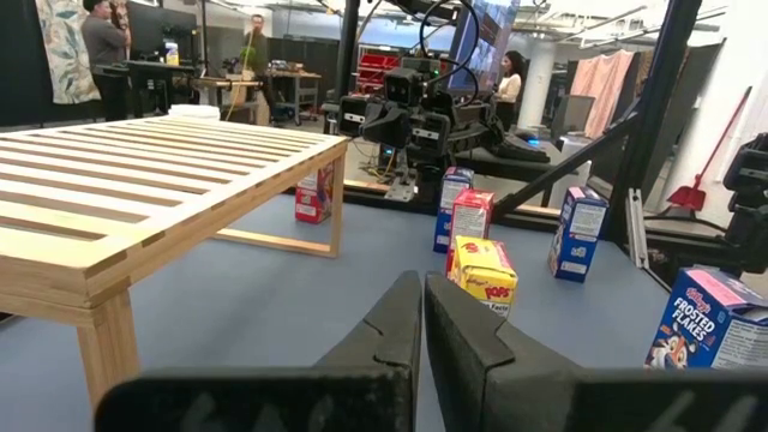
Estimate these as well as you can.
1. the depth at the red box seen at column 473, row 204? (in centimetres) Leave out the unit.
44.4
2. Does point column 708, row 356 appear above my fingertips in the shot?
no
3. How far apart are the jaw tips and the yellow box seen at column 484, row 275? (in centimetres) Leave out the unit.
17.9
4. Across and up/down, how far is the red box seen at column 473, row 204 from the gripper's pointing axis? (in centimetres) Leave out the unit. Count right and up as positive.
(+8.7, -8.0)
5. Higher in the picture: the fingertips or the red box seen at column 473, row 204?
the red box seen at column 473, row 204
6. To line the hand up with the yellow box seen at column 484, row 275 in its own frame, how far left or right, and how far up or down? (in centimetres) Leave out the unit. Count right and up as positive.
(+5.8, -7.6)
